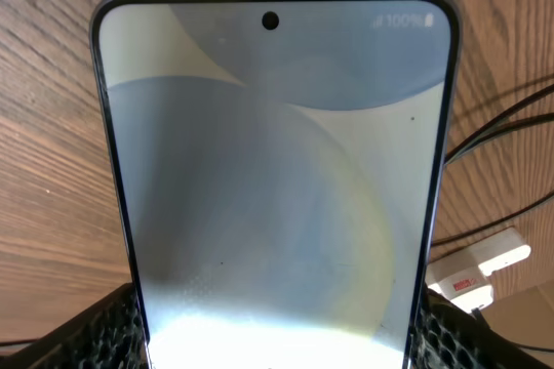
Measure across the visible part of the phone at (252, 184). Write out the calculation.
Physical size ~ 7.5 cm
Edge pixels: (116, 184), (437, 184)
Size in the image = 437 - 116 = 321 px
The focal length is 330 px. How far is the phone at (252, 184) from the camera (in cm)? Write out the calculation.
Depth = focal length * physical size / size in the image = 330 * 7.5 / 321 = 7.7 cm
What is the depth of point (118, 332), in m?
0.08
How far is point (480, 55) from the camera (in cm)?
17.3
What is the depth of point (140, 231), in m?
0.08
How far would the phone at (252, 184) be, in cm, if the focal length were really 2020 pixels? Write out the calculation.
Depth = focal length * physical size / size in the image = 2020 * 7.5 / 321 = 47.2 cm
